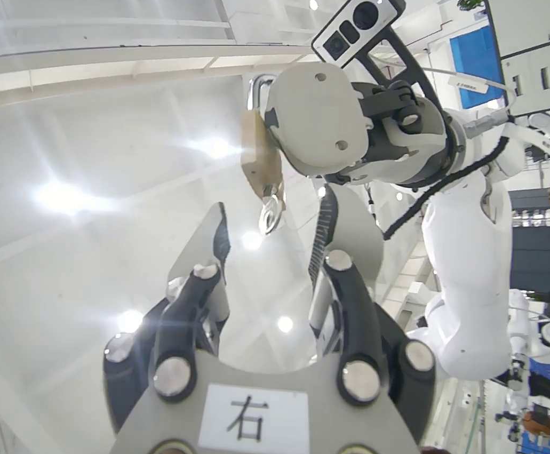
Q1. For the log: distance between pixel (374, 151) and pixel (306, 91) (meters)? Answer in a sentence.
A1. The actual distance between pixel (374, 151) and pixel (306, 91) is close to 0.056 m.

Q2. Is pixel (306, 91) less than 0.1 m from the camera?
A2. no

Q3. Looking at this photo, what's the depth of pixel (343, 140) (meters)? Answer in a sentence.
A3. In this image, the depth of pixel (343, 140) is roughly 0.146 m.

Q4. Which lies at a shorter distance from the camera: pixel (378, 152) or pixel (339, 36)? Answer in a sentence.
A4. For pixel (378, 152) versus pixel (339, 36), closer to the camera is pixel (378, 152).

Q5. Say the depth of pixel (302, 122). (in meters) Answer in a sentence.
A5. The camera sees pixel (302, 122) at a depth of 0.146 m.

